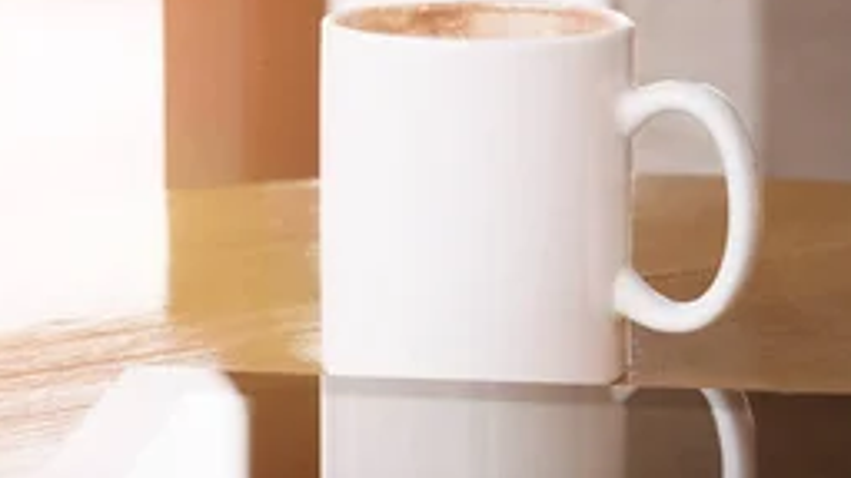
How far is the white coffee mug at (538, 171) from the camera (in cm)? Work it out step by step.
Edges: (321, 193), (760, 193)
Actual size ~ 12.8 cm
Size in pixels = 760 - 321 = 439 px
Focal length ~ 2380 px
Depth = focal length * actual size / size in pixels = 2380 * 12.8 / 439 = 69.4 cm
